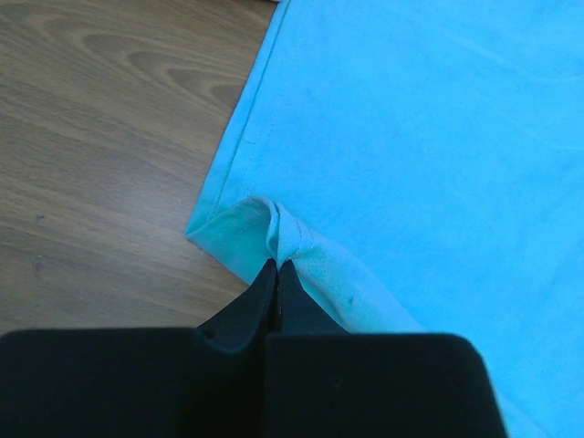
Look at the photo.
How far back is point (x=472, y=260) relative to point (x=246, y=303), as seen by the camera?
Answer:
14.4 centimeters
Work out how far point (x=475, y=96) is from the camera's viewpoint.
Answer:
25.6 centimeters
What depth would a depth sensor at the camera report for point (x=354, y=252)?
Answer:
22.5 centimeters
For this image, determine the depth of point (x=548, y=266).
Answer:
25.3 centimeters
